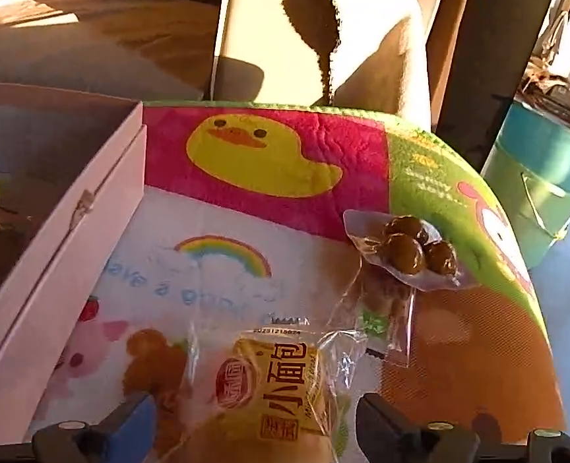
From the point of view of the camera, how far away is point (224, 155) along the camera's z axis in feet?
1.214

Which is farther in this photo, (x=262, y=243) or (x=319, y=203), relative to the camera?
(x=319, y=203)

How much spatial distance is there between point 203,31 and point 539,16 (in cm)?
78.5

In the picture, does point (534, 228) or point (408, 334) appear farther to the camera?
point (534, 228)

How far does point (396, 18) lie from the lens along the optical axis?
565mm

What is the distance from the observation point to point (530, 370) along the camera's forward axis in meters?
0.266

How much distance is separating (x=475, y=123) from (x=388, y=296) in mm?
1068

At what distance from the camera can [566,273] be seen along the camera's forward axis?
141.0 centimetres

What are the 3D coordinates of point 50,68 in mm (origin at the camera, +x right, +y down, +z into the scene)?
(-362, -266, 684)

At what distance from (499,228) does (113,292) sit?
1.055ft

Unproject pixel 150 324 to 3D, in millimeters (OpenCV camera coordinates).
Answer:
(-65, 45, 229)

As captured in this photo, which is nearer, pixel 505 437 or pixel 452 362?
pixel 505 437

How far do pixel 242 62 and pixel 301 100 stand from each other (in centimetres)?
9.5

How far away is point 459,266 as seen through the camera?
0.318 metres

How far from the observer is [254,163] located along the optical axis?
1.211ft

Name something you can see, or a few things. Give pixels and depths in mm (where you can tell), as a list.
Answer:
- quilted mat (301,130): 429 mm
- bun packet (268,434)

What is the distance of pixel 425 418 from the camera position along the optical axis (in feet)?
0.705

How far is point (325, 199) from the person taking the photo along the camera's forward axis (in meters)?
0.347
